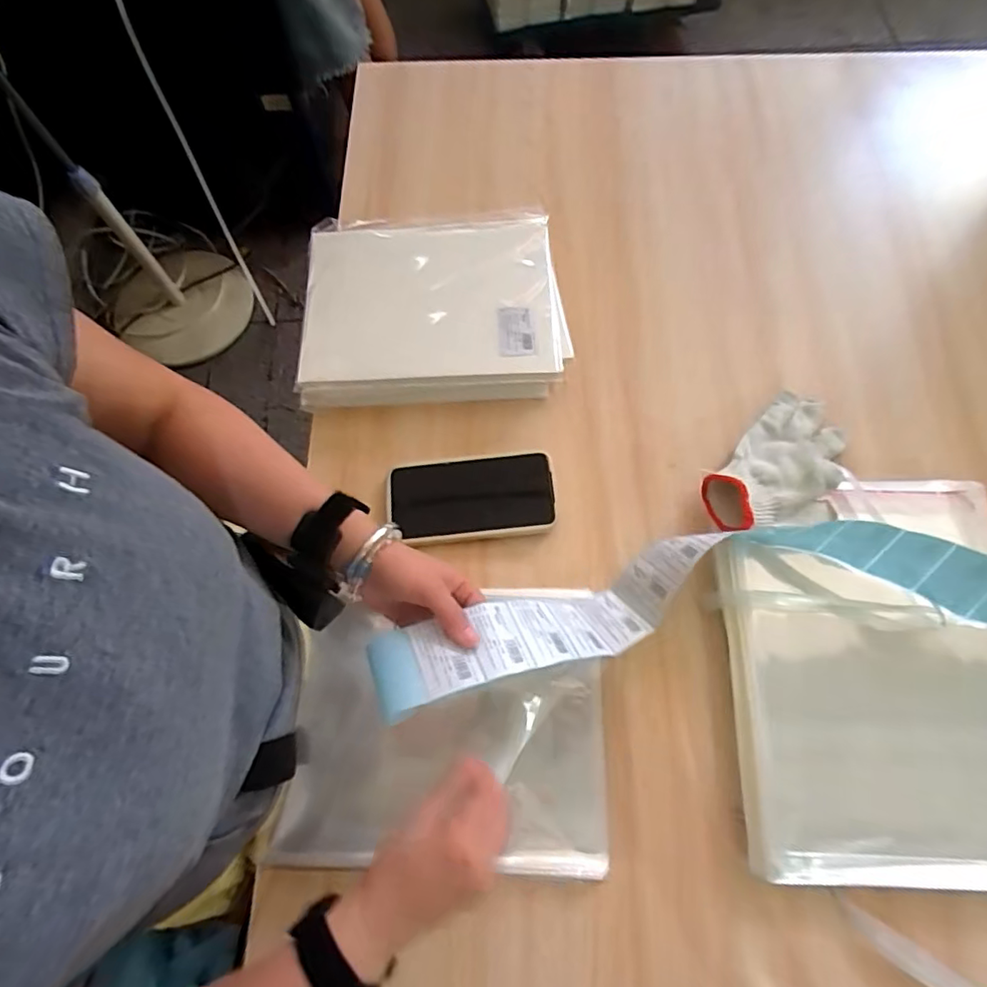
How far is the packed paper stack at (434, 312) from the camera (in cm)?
60.4
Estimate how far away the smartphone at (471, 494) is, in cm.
55.8
